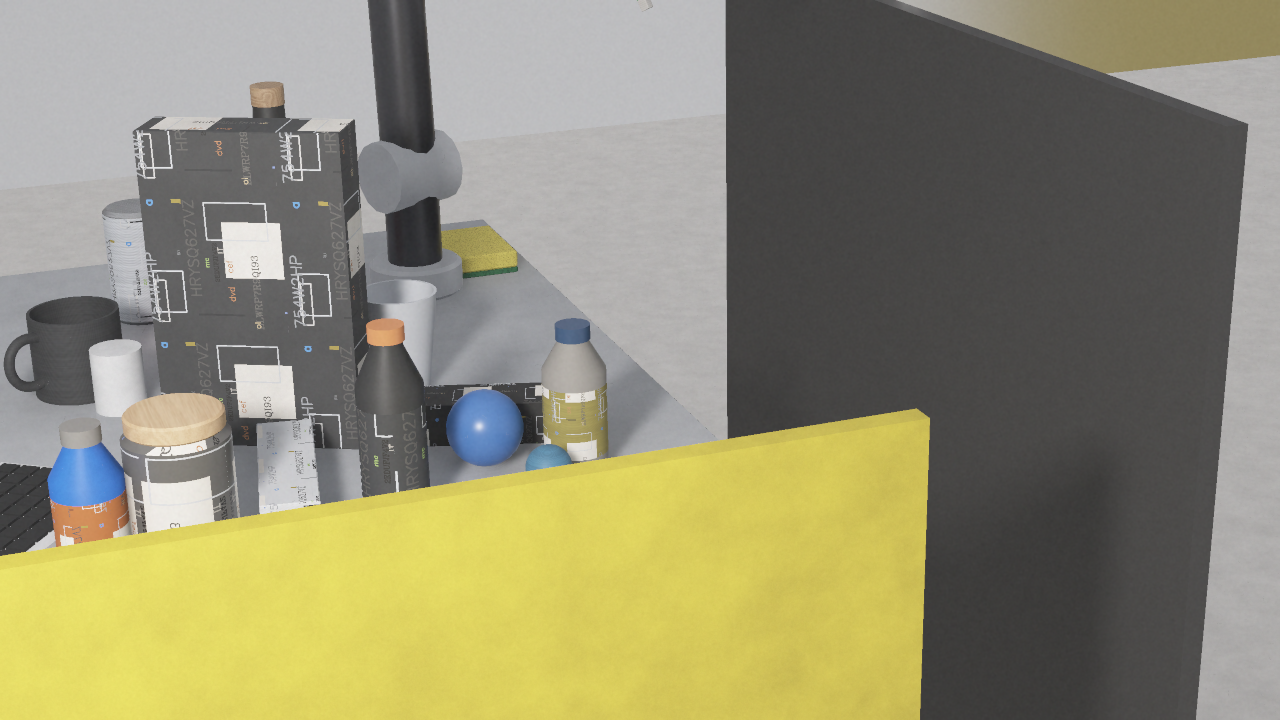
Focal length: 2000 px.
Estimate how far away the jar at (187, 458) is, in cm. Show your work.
Actual span ≈ 8.1 cm
Endpoints: (123, 467), (233, 453)
Apparent span = √((233 − 123)² + (467 − 453)²) = 111 px
Distance from the camera = focal length × actual span ÷ apparent span = 2000 × 8.1 ÷ 111 = 145.9 cm
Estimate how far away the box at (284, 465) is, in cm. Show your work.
Actual span ≈ 4.6 cm
Endpoints: (258, 468), (315, 463)
Apparent span = √((315 − 258)² + (468 − 463)²) = 57 px
Distance from the camera = focal length × actual span ÷ apparent span = 2000 × 4.6 ÷ 57 = 161.4 cm
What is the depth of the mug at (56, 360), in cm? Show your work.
Actual span ≈ 11.4 cm
Endpoints: (40, 400), (84, 296)
Apparent span = √((84 − 40)² + (400 − 296)²) = 113 px
Distance from the camera = focal length × actual span ÷ apparent span = 2000 × 11.4 ÷ 113 = 201.8 cm
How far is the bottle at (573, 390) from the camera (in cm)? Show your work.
Actual span ≈ 5.5 cm
Endpoints: (542, 392), (606, 389)
Apparent span = √((606 − 542)² + (392 − 389)²) = 64 px
Distance from the camera = focal length × actual span ÷ apparent span = 2000 × 5.5 ÷ 64 = 171.9 cm
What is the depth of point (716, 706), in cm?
142.5
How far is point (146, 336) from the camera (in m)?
2.07
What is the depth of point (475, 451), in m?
1.70
